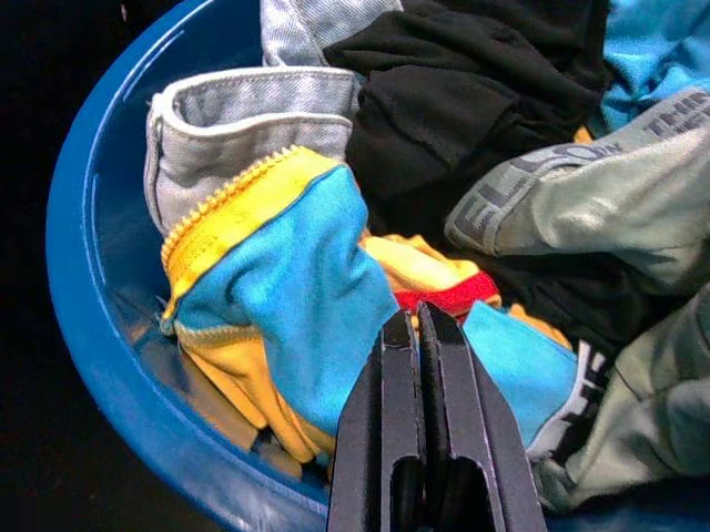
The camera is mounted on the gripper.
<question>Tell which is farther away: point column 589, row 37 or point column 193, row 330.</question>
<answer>point column 589, row 37</answer>
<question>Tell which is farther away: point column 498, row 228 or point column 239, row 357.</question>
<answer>point column 498, row 228</answer>
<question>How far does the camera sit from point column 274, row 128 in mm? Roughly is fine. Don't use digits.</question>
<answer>one hundred fifty-one millimetres</answer>
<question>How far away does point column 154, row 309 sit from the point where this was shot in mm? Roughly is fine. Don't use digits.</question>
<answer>one hundred fifty-four millimetres</answer>
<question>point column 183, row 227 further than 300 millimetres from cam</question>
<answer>no</answer>
